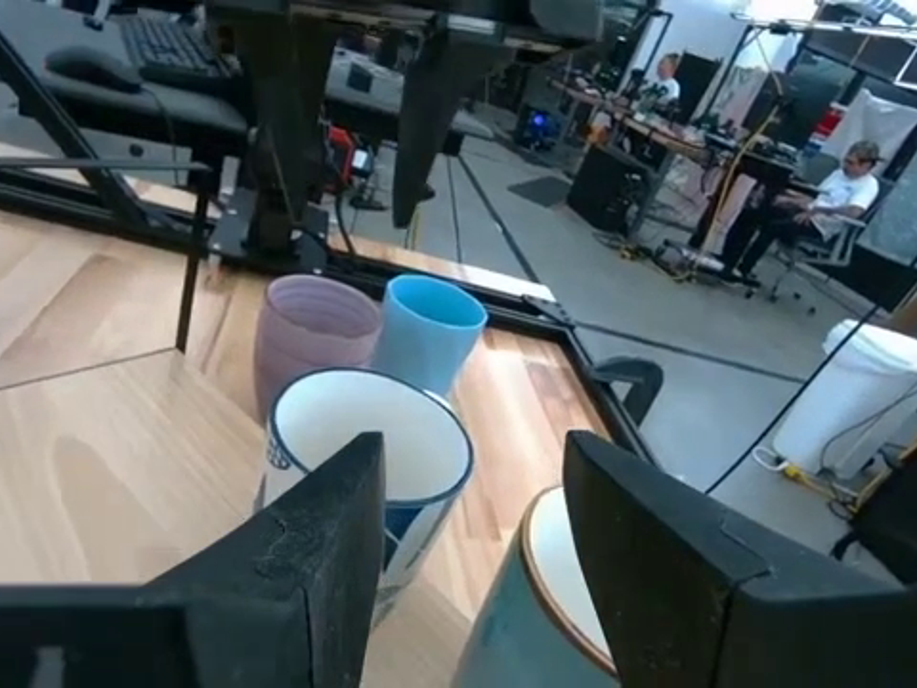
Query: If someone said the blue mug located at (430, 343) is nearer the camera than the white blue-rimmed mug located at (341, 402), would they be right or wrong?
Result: wrong
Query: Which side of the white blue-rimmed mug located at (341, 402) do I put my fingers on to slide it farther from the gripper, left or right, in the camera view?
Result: right
